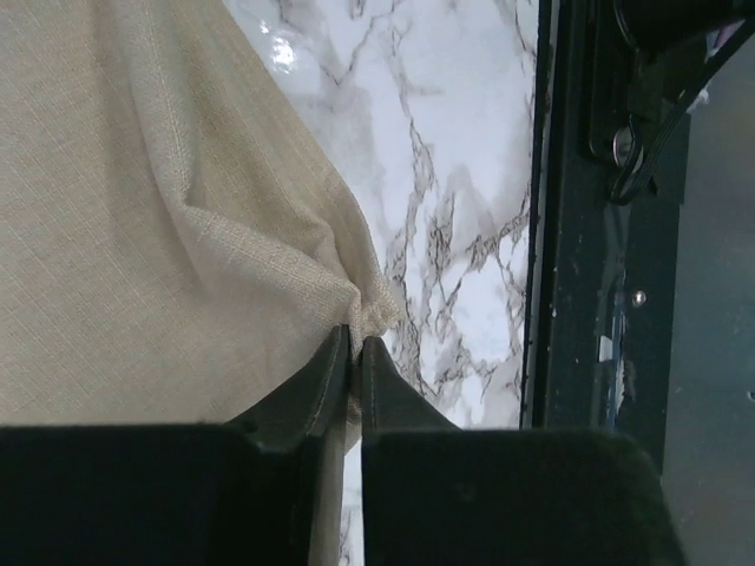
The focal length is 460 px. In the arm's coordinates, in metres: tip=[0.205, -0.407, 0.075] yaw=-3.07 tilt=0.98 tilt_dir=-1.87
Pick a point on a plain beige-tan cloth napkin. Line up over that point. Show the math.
Plain beige-tan cloth napkin: pixel (186, 244)
Where the gripper would land: (308, 334)
Error right in the image ~ -0.049 m
Error up in the image ~ 0.034 m
Image right, in the arm's axes = (cos(yaw), sin(yaw)) = (cos(-3.07), sin(-3.07)) = (-0.997, -0.072)
Image up, in the arm's axes = (-sin(yaw), cos(yaw)) = (0.072, -0.997)
Move = error right * image right + error up * image up = -0.049 * (-0.997, -0.072) + 0.034 * (0.072, -0.997) = (0.051, -0.030) m
Goal = tip + move = (0.205, -0.407) + (0.051, -0.030) = (0.256, -0.437) m
Length of the move = sqrt(0.051**2 + (-0.030)**2) = 0.059 m
Lined up to begin with (within 0.02 m)? 0.059 >= 0.02, so no
